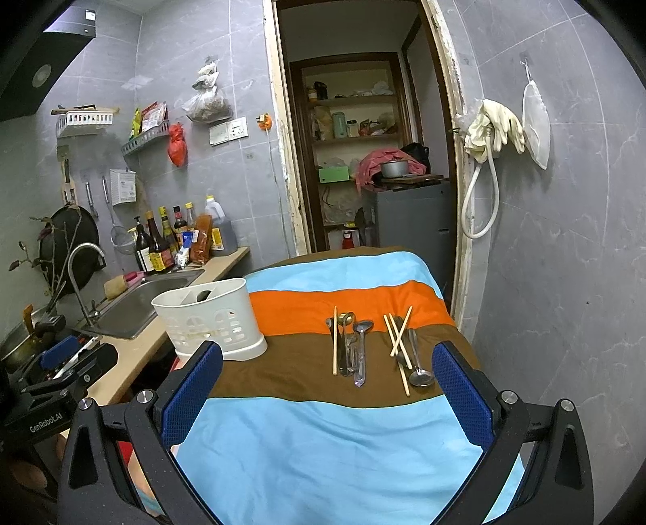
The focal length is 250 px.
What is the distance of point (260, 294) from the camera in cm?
57.7

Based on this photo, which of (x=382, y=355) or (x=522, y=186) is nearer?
(x=382, y=355)

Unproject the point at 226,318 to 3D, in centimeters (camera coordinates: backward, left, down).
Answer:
(-36.7, 15.5, 7.3)

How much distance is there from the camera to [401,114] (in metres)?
1.755

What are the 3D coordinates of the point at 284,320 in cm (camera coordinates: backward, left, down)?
(-48.9, 8.2, 9.7)

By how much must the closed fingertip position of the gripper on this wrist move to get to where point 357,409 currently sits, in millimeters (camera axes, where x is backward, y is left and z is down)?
(-143, -40, 133)

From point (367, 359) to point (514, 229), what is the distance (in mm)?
775

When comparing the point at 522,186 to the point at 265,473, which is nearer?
the point at 265,473

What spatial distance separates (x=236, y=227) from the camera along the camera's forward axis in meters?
1.008

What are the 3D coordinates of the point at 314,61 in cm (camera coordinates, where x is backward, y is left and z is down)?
(-161.5, 8.8, -186.2)

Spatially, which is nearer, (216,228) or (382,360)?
(382,360)

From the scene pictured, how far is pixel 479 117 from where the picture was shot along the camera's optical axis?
617mm

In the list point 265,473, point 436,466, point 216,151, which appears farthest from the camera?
point 216,151

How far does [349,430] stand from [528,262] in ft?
2.661

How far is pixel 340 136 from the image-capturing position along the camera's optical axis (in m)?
1.945

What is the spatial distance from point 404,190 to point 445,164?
44.1 cm

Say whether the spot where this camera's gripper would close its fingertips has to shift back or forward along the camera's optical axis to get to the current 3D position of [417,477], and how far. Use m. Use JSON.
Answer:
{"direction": "forward", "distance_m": 0.043}

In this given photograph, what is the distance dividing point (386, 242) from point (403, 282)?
0.834 m

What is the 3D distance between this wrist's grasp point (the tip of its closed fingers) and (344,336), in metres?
0.296

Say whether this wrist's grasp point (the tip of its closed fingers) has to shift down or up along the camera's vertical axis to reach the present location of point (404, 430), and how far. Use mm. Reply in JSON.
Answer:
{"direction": "down", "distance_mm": 142}

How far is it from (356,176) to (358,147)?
0.975ft

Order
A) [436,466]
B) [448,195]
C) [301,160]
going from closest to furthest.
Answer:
[436,466], [301,160], [448,195]

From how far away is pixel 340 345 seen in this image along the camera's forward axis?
0.397 metres

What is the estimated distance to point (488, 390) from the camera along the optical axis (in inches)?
2.61

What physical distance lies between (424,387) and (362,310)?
22.5cm

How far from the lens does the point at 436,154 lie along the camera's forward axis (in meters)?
1.481

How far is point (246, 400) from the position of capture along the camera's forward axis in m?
0.307
